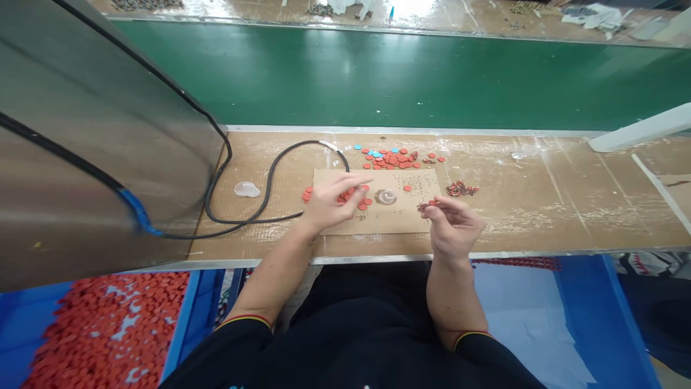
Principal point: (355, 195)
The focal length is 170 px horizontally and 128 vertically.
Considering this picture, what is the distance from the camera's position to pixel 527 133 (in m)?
0.480

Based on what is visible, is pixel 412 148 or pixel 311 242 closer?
pixel 311 242

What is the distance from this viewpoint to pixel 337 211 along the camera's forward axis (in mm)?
239

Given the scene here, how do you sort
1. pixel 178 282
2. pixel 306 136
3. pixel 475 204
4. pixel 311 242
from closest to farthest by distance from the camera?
pixel 311 242 < pixel 475 204 < pixel 306 136 < pixel 178 282

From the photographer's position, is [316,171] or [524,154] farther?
[524,154]

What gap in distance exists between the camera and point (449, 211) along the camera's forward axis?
0.256 metres

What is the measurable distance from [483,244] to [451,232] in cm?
20.8

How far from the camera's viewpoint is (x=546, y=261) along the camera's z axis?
1.868 ft

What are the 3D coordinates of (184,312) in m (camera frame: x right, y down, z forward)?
(-0.380, 0.346, 0.375)

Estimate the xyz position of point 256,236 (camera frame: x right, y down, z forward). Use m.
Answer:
(-0.196, 0.107, 0.337)

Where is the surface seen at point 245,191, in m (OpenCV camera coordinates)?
(-0.221, -0.010, 0.341)

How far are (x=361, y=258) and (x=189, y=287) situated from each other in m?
0.417

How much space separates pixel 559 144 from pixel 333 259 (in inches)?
28.25

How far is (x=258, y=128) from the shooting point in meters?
0.427

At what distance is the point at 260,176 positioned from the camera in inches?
15.01

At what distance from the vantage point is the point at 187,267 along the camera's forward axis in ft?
1.028

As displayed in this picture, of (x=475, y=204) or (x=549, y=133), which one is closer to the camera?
(x=475, y=204)

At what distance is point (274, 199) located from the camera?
0.368m

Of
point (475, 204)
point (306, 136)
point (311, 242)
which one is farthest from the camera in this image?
point (306, 136)

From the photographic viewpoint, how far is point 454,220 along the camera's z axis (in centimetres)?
25.3

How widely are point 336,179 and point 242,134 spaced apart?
35.1 cm

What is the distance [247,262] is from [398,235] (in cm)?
30.1

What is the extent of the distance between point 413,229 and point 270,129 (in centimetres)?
46.6
